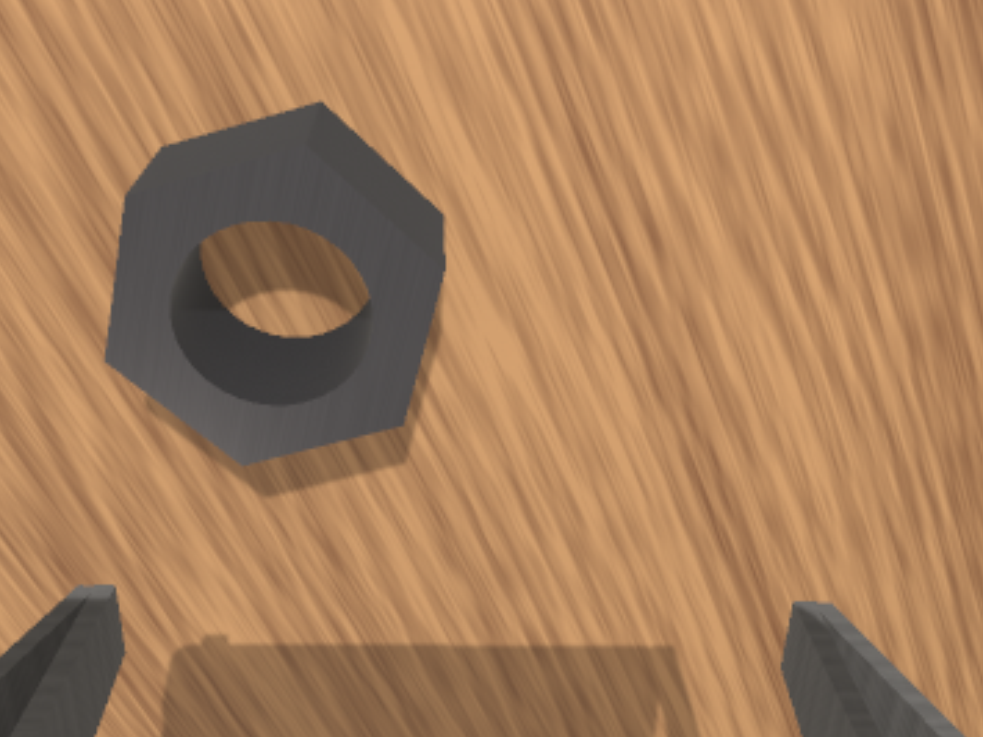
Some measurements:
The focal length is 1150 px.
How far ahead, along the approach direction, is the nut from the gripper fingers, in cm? 5.0 cm
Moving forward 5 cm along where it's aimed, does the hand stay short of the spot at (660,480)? Yes
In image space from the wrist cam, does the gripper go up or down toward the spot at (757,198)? Up
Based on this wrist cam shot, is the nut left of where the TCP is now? Yes
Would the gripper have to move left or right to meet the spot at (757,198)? Right
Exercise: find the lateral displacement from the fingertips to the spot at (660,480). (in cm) Right 3.1 cm
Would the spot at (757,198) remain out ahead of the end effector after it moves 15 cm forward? No
